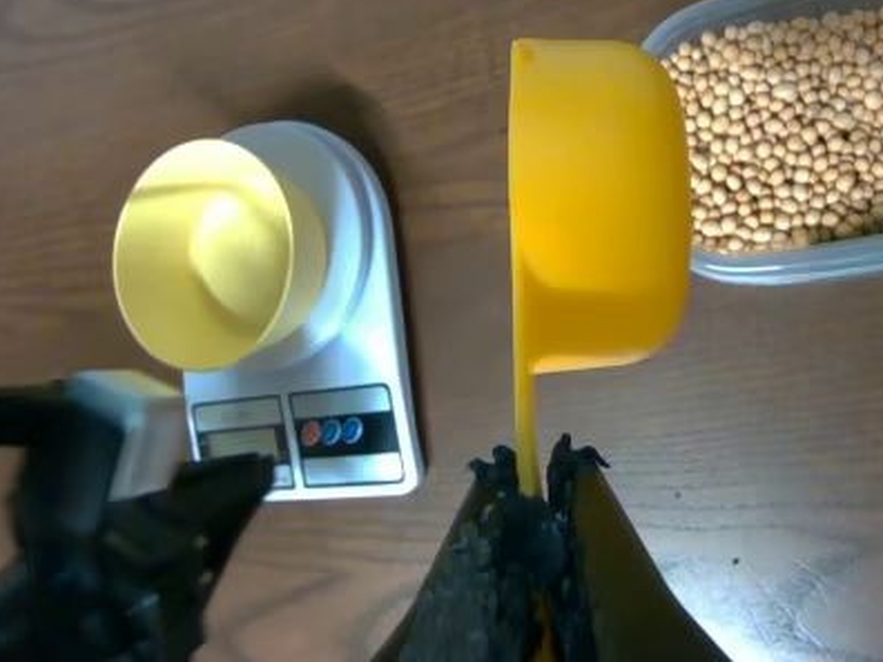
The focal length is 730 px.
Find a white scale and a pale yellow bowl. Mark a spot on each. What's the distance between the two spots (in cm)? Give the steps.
White scale: pixel (308, 404), depth ≈ 41.0 cm
Pale yellow bowl: pixel (219, 246), depth ≈ 41.7 cm
Difference in the image plane ≈ 10.5 cm
Depth difference = 41.7 - 41.0 = 0.7 cm
Total distance = √(difference in the image plane² + depth difference²) = √(10.5² + 0.7²) = 10.5 cm
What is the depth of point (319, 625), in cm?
42.2
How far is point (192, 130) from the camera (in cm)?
48.3
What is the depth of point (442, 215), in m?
0.411
